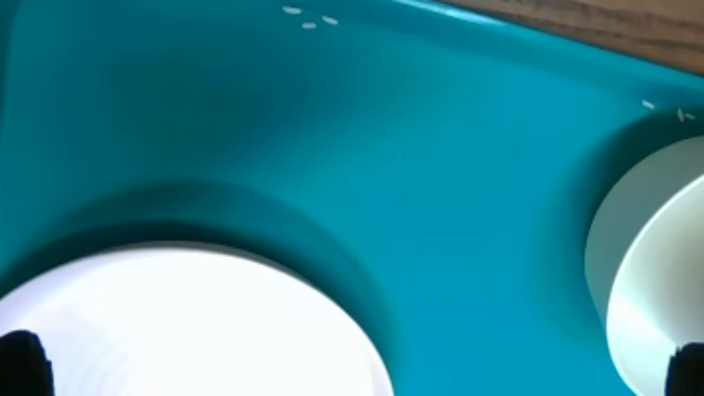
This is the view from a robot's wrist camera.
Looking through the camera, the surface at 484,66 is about 24.6 cm away.
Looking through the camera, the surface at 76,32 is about 22.7 cm away.
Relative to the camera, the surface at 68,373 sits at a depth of 28.4 cm.
